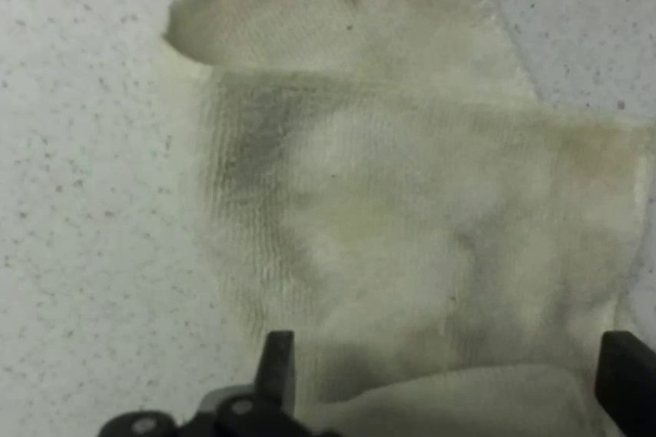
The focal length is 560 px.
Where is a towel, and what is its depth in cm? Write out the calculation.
Location: (425, 223)
Edge pixels: (196, 240), (641, 240)
Size in pixels = 641 - 196 = 445 px
True size ≈ 15.3 cm
Depth = focal length * true size / size in pixels = 560 * 15.3 / 445 = 19.3 cm
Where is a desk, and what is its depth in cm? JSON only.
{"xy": [10, 231], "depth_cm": 18.5}
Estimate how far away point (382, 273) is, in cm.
18.7
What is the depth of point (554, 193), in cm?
19.2
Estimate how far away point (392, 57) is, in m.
0.184
